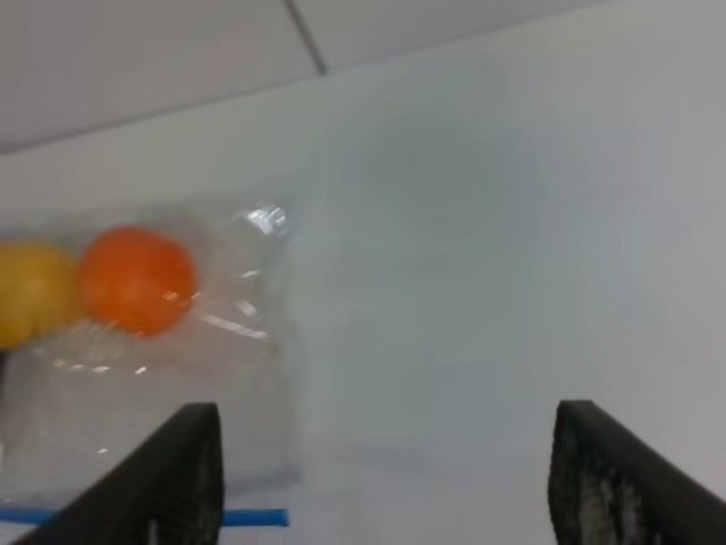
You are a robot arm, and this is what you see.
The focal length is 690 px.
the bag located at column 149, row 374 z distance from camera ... 46.6 cm
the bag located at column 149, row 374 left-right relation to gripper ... left
